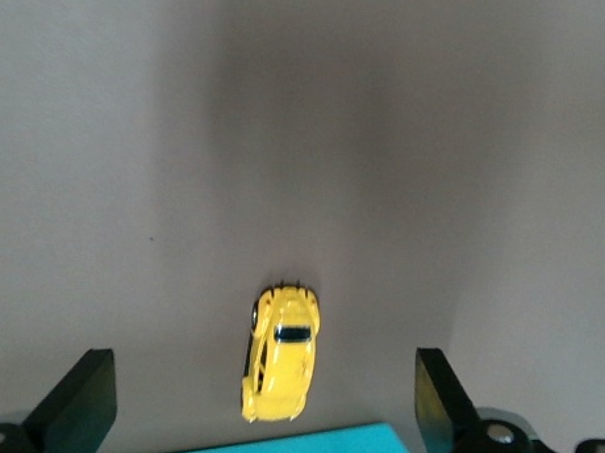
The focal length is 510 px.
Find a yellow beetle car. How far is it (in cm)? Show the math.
Position in the image: (282, 357)
Endpoints: (249, 349), (315, 360)
Size in the image = √((315 - 249)² + (360 - 349)²) = 67 px
True size ≈ 4.6 cm
Distance from the camera = focal length × true size / size in the image = 510 × 4.6 / 67 = 35.0 cm
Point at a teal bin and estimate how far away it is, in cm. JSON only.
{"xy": [268, 445], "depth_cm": 39.1}
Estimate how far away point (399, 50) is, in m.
0.329
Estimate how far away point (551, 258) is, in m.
0.416
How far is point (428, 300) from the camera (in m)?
0.397
